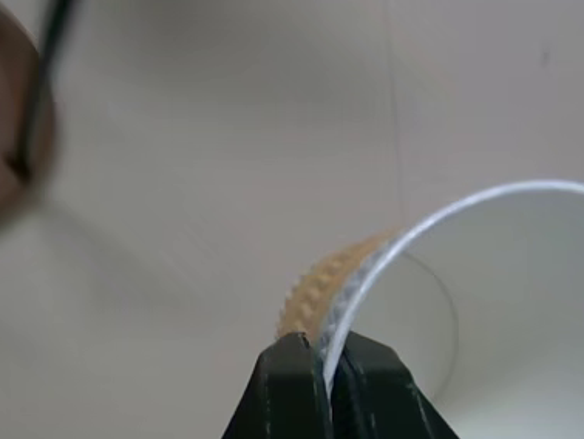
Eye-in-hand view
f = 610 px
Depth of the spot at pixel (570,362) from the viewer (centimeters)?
I'd say 11.4cm.
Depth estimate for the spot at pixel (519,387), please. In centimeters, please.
Its depth is about 12.7cm.
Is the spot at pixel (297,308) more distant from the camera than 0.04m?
yes
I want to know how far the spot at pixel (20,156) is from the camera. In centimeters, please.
It's about 23.7cm away.
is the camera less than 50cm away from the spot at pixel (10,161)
yes
